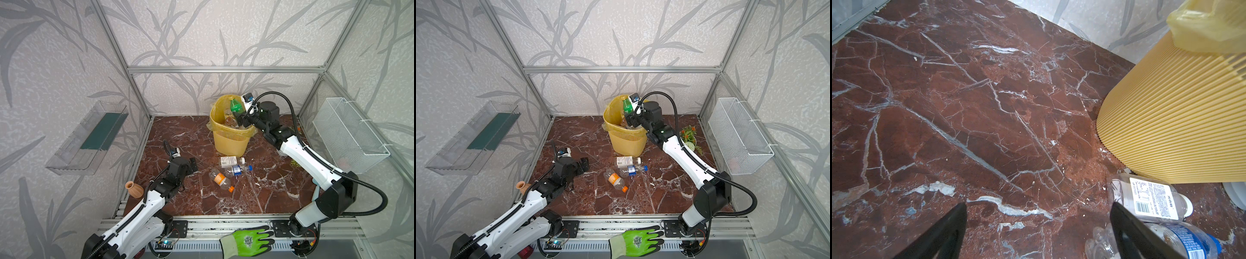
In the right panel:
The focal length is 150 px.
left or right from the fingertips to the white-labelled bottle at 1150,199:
right
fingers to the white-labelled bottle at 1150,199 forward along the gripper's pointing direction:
105 mm
